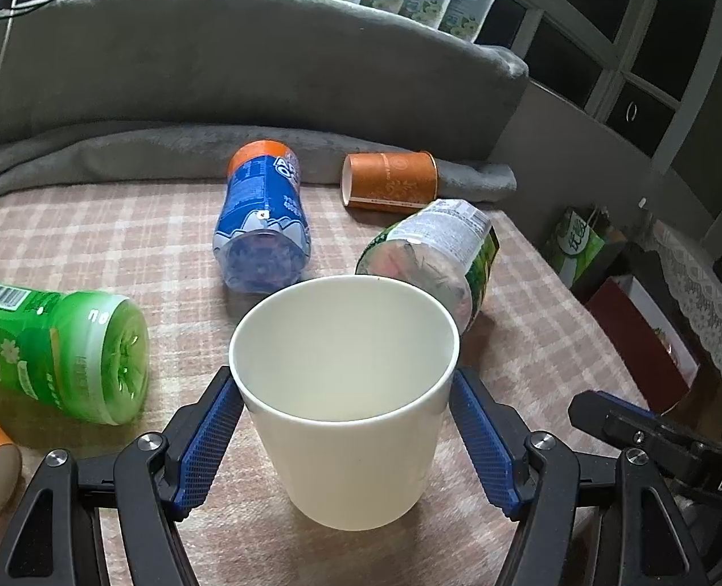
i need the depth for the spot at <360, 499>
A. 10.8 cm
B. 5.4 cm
A
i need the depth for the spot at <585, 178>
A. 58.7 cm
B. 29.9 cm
A
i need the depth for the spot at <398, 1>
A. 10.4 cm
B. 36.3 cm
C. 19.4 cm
B
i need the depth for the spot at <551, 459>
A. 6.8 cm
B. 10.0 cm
A
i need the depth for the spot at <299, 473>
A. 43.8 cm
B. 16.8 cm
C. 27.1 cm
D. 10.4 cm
D
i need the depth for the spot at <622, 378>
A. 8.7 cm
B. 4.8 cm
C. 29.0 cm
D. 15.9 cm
C
